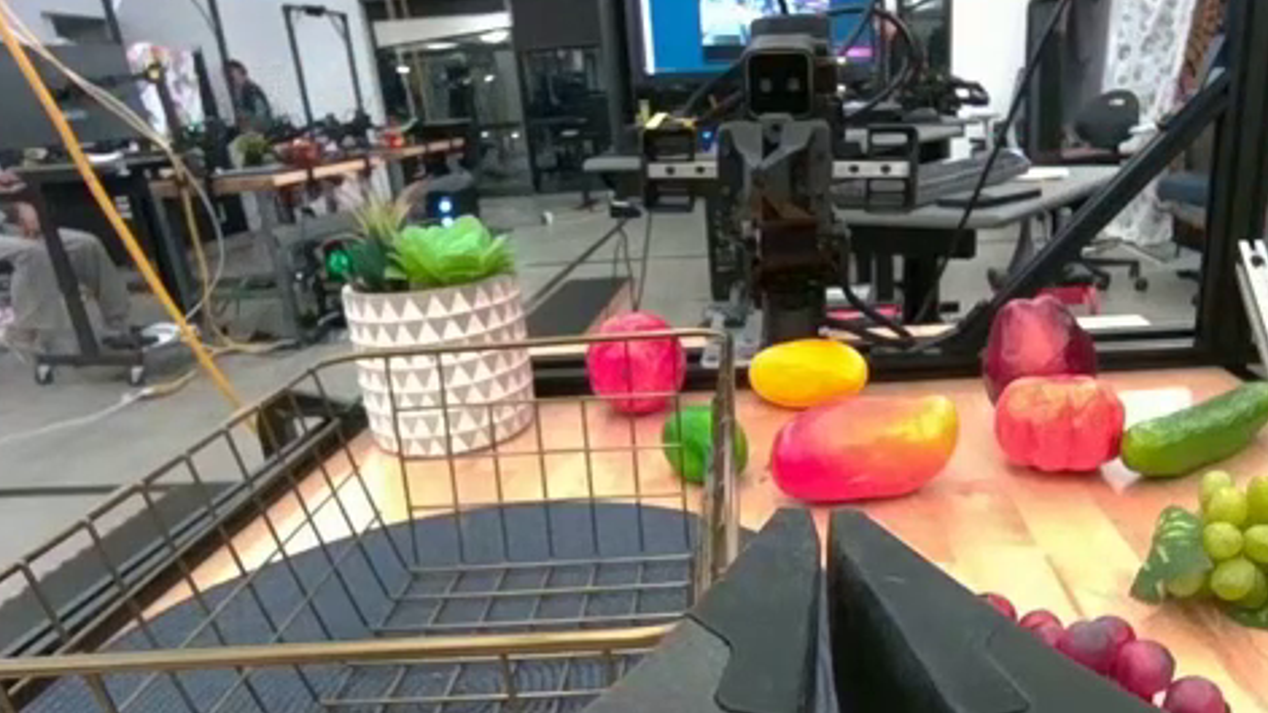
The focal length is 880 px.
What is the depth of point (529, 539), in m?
0.52
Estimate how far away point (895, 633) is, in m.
0.07
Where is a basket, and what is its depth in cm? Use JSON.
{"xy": [450, 587], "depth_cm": 46.8}
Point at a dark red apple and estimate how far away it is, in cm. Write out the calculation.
Position in the image: (1037, 343)
Edges: (983, 356), (1082, 331)
Apparent size = sqrt((1082 - 983)^2 + (356 - 331)^2) = 102 px
Real size: about 6.9 cm
Depth = focal length * real size / apparent size = 880 * 6.9 / 102 = 59.5 cm
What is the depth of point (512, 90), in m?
5.51
